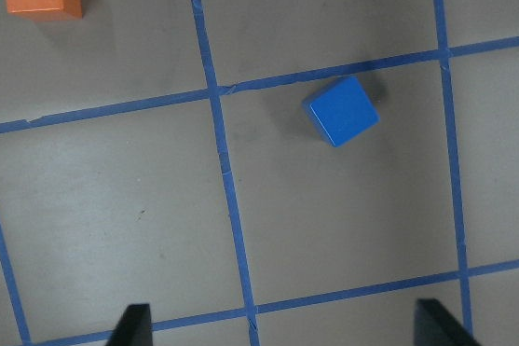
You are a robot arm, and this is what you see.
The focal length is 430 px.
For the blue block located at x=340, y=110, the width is 5 cm.
